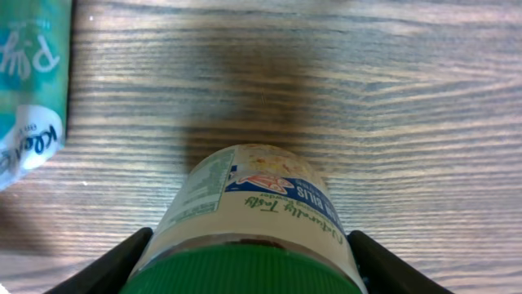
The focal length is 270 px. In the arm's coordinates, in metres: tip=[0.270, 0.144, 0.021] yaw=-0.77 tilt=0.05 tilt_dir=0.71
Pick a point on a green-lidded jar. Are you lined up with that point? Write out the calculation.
Green-lidded jar: pixel (249, 238)
Spot straight below the gripper: (258, 197)
Offset right in the image ~ -0.002 m
Offset up in the image ~ 0.025 m (measured in the arm's xy plane; from this camera angle, the point appears below the landing spot)
Image right, in the arm's axes = (cos(yaw), sin(yaw)) = (cos(-0.77), sin(-0.77)) = (0.718, -0.696)
Image up, in the arm's axes = (-sin(yaw), cos(yaw)) = (0.696, 0.718)
Move = offset right * image right + offset up * image up = -0.002 * (0.718, -0.696) + 0.025 * (0.696, 0.718) = (0.016, 0.019) m
Target = tip + move = (0.270, 0.144) + (0.016, 0.019) = (0.286, 0.163) m
Distance to move = sqrt(0.016**2 + 0.019**2) = 0.025 m
Lined up (within 0.02 m)? 0.025 >= 0.02, so no
